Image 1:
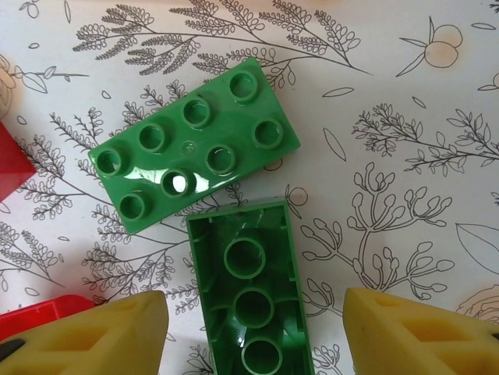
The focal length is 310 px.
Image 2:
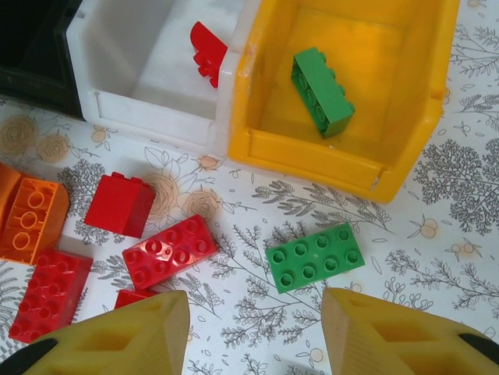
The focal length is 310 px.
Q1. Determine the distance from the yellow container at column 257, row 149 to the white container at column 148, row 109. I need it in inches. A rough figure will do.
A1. 3 inches

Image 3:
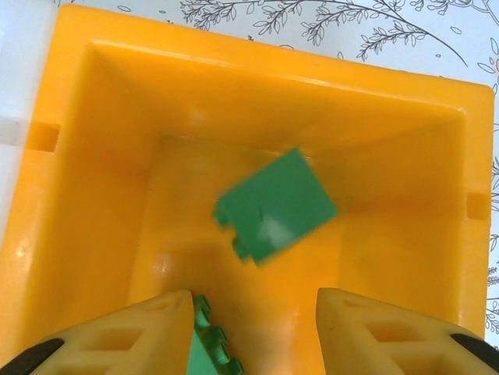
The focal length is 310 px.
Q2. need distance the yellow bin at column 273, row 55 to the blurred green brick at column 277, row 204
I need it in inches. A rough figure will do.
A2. 2 inches

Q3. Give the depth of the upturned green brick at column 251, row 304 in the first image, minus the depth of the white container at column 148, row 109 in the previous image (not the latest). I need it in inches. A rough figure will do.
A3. -5 inches

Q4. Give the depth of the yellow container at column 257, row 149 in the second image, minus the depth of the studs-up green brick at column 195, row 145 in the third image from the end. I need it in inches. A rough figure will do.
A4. 5 inches

